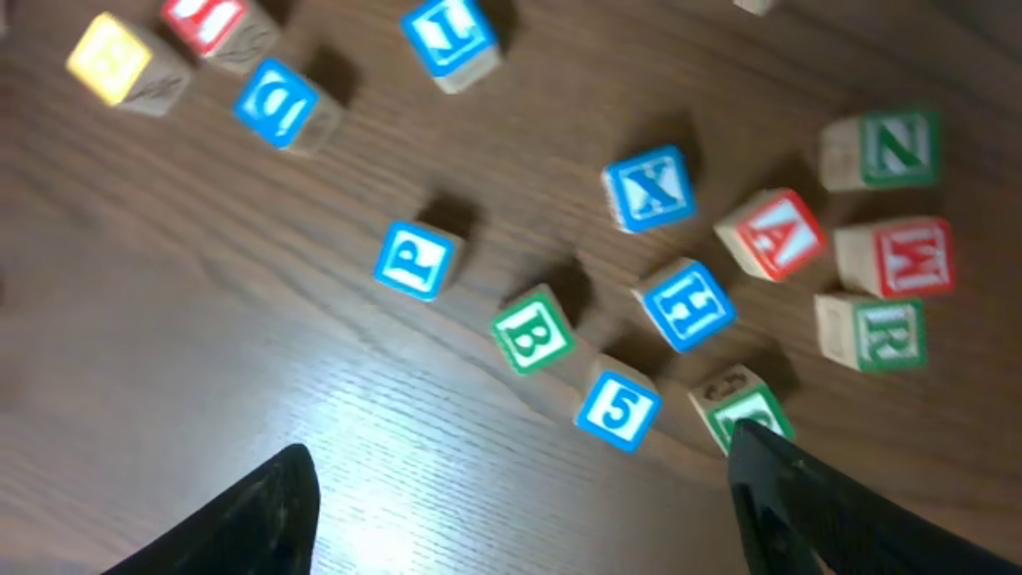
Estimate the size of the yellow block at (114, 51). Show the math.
True span ~ 3.3 cm
Edges: (87, 84), (132, 32)
Span in pixels = sqrt((132 - 87)**2 + (84 - 32)**2) = 69 px
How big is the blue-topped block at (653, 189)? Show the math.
True span ~ 3.5 cm
Edges: (610, 203), (689, 178)
Span in pixels = sqrt((689 - 610)**2 + (203 - 178)**2) = 83 px
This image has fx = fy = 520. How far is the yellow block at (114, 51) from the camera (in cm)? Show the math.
Distance = focal length * true span / span in pixels = 520 * 3.3 / 69 = 24.9 cm
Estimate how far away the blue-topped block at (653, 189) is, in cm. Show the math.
Distance = focal length * true span / span in pixels = 520 * 3.5 / 83 = 21.9 cm
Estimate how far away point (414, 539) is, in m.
0.284
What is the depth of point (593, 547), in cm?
27.5
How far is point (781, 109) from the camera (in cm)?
23.9
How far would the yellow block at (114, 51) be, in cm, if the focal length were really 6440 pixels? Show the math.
Distance = focal length * true span / span in pixels = 6440 * 3.3 / 69 = 308.0 cm
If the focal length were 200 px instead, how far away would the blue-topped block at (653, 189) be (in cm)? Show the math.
Distance = focal length * true span / span in pixels = 200 * 3.5 / 83 = 8.4 cm
